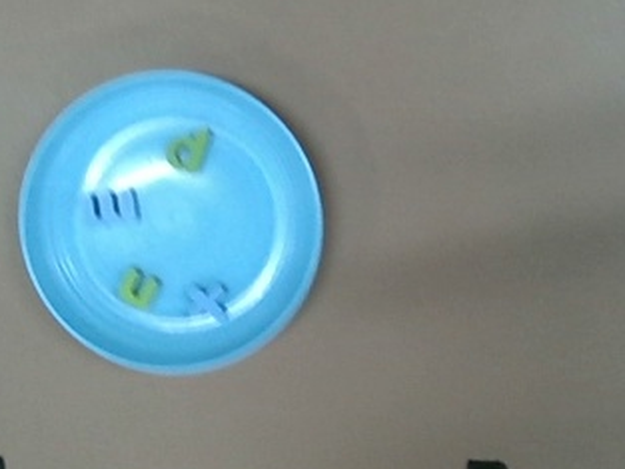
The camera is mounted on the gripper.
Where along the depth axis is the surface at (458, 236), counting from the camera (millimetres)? Roughly 542 mm.
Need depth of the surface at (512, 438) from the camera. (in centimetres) Roughly 56.2 cm.
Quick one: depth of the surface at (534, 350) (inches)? About 21.8 in from the camera.
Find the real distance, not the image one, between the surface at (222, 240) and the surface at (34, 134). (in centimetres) Just about 14.9 cm.
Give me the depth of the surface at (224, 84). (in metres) It's 0.497 m away.
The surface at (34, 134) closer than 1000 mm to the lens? Yep.
